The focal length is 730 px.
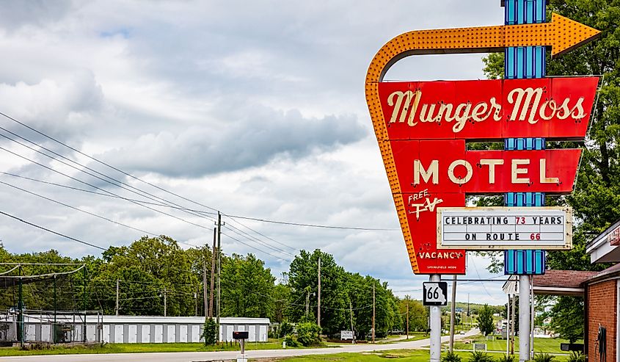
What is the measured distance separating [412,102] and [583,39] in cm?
440

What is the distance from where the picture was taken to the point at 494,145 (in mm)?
32125

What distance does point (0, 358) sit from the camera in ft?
105

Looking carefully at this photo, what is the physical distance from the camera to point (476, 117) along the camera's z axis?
1827 centimetres

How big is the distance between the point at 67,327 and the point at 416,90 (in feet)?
110

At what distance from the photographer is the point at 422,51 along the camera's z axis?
60.8 feet

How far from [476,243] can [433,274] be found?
1830 millimetres

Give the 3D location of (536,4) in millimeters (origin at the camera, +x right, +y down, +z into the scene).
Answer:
(5722, -4444, 18375)

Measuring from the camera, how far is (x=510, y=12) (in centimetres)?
1845

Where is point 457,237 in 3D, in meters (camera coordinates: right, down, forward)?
(3.52, 1.35, 17.38)

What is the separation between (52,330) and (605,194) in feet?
106

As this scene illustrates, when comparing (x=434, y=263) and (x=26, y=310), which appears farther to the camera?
(x=26, y=310)

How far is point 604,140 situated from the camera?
1194 inches

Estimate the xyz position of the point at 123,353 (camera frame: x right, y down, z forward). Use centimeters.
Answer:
(-1088, 1007, 4250)

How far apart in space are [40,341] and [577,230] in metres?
31.2

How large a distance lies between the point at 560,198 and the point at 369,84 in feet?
53.8

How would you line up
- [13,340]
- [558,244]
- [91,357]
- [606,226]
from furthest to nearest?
[13,340] > [91,357] > [606,226] > [558,244]

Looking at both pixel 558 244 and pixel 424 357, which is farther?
pixel 424 357

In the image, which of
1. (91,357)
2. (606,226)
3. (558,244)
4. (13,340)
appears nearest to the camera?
(558,244)

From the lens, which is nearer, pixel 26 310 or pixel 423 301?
pixel 423 301

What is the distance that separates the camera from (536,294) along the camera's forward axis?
2764 centimetres

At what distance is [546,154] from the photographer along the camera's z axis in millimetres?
17844

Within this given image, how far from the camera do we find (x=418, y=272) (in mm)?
18766
